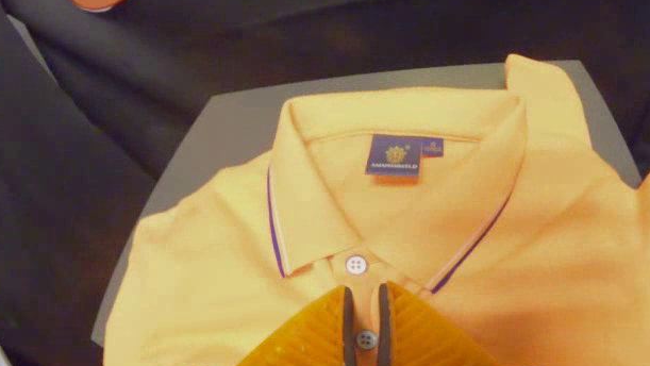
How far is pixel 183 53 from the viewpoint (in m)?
0.645

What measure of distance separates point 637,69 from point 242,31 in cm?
85.4

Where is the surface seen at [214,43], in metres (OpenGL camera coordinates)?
(-0.234, 0.315, -0.614)

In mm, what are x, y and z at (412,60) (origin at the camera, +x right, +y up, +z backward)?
(161, 266, -594)

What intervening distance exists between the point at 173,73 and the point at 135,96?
17.2 cm

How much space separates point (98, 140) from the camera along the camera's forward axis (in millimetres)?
819

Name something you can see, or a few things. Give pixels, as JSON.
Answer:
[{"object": "folded orange polo shirt", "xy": [532, 267]}, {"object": "grey board", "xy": [234, 134]}]

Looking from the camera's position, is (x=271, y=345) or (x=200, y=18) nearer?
(x=271, y=345)

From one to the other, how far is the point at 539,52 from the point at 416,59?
0.251 metres

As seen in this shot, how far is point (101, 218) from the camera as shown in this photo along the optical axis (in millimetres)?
778

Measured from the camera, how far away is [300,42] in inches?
23.31

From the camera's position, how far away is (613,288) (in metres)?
0.102

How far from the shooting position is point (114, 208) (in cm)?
83.3

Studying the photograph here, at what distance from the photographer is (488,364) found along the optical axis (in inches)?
3.19

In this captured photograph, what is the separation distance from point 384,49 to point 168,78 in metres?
0.500

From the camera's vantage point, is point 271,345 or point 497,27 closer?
point 271,345

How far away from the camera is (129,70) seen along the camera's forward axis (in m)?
0.696
